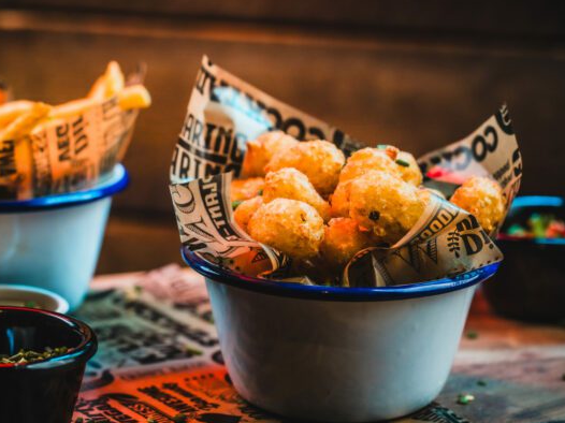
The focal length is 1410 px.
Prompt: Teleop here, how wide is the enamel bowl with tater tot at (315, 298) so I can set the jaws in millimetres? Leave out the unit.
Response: 103

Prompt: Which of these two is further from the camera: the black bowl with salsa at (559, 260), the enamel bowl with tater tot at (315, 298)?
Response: black bowl with salsa

